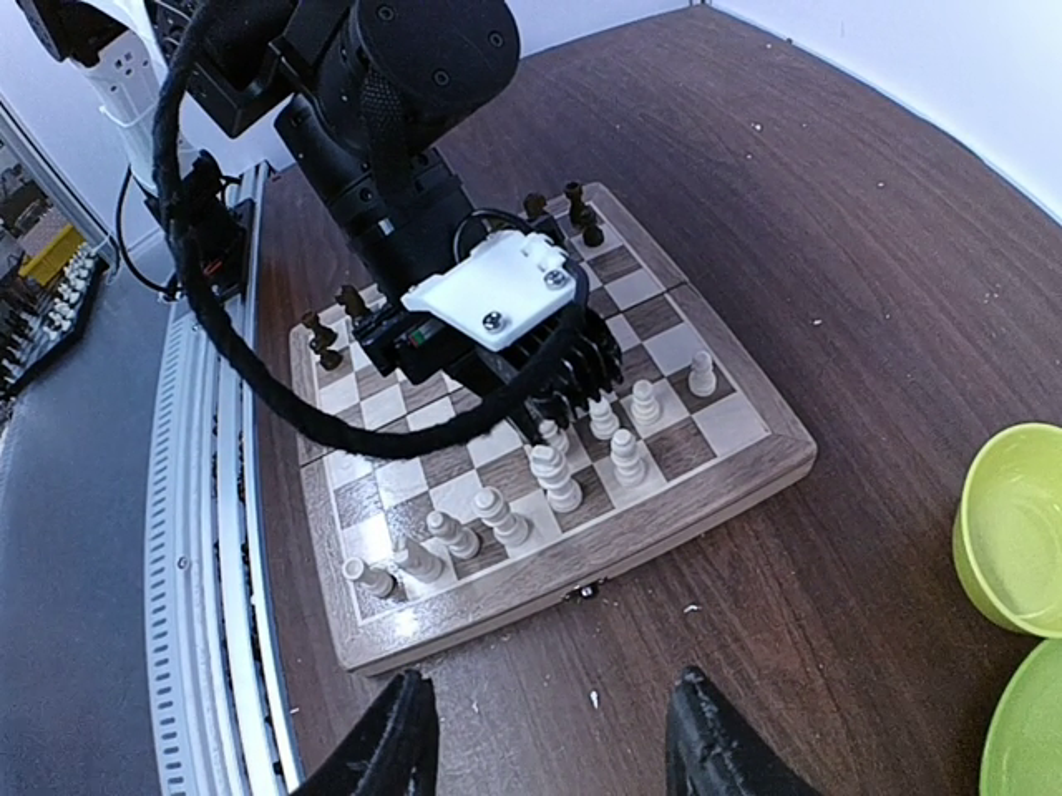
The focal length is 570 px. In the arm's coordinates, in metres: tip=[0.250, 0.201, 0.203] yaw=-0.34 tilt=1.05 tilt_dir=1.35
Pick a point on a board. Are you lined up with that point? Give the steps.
Board: at (720, 451)
Spot straight below the gripper: (630, 725)
Offset right in the image ≈ 0.060 m
Offset up in the image ≈ 0.135 m
Image right, in the arm's axes = (cos(yaw), sin(yaw)) = (cos(-0.34), sin(-0.34)) = (0.943, -0.333)
Image up, in the arm's axes = (-sin(yaw), cos(yaw)) = (0.333, 0.943)
Move = offset right * image right + offset up * image up = 0.060 * (0.943, -0.333) + 0.135 * (0.333, 0.943) = (0.102, 0.107) m
Goal = tip + move = (0.250, 0.201) + (0.102, 0.107) = (0.352, 0.308) m
Length of the move = sqrt(0.102^2 + 0.107^2) = 0.148 m
Lined up (within 0.02 m)? 0.148 >= 0.02, so no
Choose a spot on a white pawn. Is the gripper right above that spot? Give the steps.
White pawn: at (551, 468)
Spot straight below the gripper: (630, 725)
Offset right in the image ≈ -0.029 m
Offset up in the image ≈ 0.129 m
Image right, in the arm's axes = (cos(yaw), sin(yaw)) = (cos(-0.34), sin(-0.34)) = (0.943, -0.333)
Image up, in the arm's axes = (-sin(yaw), cos(yaw)) = (0.333, 0.943)
Move = offset right * image right + offset up * image up = -0.029 * (0.943, -0.333) + 0.129 * (0.333, 0.943) = (0.016, 0.131) m
Goal = tip + move = (0.250, 0.201) + (0.016, 0.131) = (0.266, 0.332) m
Length of the move = sqrt(0.016^2 + 0.131^2) = 0.132 m
Lined up (within 0.02 m)? 0.132 >= 0.02, so no
